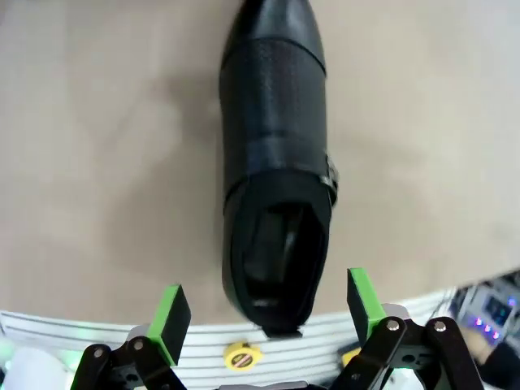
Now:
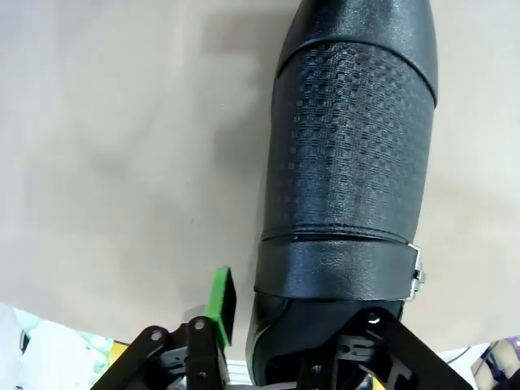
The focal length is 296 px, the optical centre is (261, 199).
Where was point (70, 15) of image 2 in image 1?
[75, 37]
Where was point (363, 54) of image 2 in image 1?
[269, 49]
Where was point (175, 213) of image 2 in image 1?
[151, 180]
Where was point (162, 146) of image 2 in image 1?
[142, 128]
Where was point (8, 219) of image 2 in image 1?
[3, 209]
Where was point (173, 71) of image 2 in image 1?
[150, 75]
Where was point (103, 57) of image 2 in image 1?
[100, 66]
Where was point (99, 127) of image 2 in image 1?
[95, 117]
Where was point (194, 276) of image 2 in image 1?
[167, 236]
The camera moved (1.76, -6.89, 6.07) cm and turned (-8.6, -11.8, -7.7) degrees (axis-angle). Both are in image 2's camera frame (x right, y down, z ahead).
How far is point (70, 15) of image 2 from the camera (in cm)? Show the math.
In image 1: (75, 37)
Lens distortion: too large to triangulate
Depth by eye ≈ 11.9 cm
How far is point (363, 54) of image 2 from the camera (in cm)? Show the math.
In image 1: (269, 49)
Lens distortion: too large to triangulate
Depth by eye ≈ 10.0 cm
